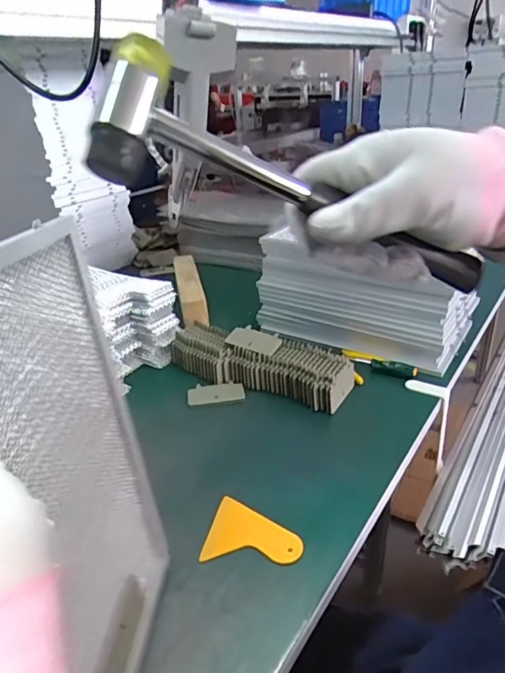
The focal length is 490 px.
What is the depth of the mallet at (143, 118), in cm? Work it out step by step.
Opposite edges: (110, 52), (467, 292)
True size ≈ 21.5 cm
Size in pixels = √((467 − 110)² + (292 − 52)²) = 430 px
Distance from the camera = focal length × true size ÷ size in pixels = 490 × 21.5 ÷ 430 = 24.5 cm
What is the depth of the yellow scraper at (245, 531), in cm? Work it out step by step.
Opposite edges: (201, 548), (304, 547)
True size ≈ 10.8 cm
Size in pixels = √((304 − 201)² + (548 − 547)²) = 103 px
Distance from the camera = focal length × true size ÷ size in pixels = 490 × 10.8 ÷ 103 = 51.4 cm
